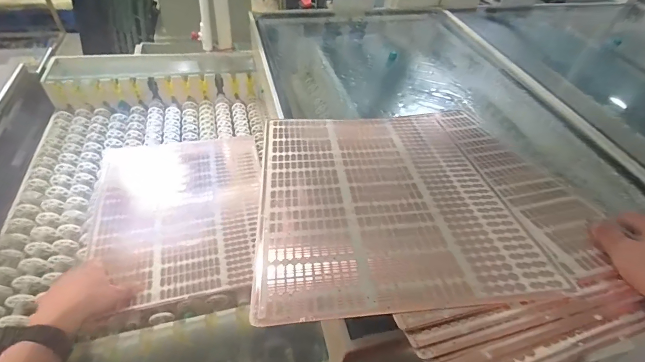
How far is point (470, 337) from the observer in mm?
321

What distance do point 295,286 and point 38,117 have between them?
0.97m

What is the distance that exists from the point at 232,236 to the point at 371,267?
0.35 metres

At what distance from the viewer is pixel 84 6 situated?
188.0cm

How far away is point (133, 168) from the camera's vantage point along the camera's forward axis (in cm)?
75.2

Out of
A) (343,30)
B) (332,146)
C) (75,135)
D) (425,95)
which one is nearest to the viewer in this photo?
(332,146)

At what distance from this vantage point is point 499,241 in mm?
406

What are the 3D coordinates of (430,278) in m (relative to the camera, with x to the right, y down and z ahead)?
(0.118, 0.107, 0.365)

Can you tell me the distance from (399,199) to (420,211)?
34mm

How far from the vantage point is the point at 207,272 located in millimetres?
601

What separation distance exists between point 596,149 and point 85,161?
108.2 centimetres

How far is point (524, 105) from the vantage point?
772 mm

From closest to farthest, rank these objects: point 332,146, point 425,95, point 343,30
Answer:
point 332,146, point 425,95, point 343,30

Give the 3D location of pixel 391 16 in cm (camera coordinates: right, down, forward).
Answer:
(21.7, -51.9, 104.6)

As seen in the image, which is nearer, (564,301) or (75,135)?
(564,301)

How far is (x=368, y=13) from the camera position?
1.04m

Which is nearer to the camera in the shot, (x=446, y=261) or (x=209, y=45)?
(x=446, y=261)

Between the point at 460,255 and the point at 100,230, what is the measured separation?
637mm

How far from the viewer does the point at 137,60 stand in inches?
38.11

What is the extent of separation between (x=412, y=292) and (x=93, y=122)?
88.0 centimetres

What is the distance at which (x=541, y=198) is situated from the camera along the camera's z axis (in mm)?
470

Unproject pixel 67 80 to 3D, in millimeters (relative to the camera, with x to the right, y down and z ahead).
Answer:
(-659, -261, 860)

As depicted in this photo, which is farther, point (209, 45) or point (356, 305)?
point (209, 45)
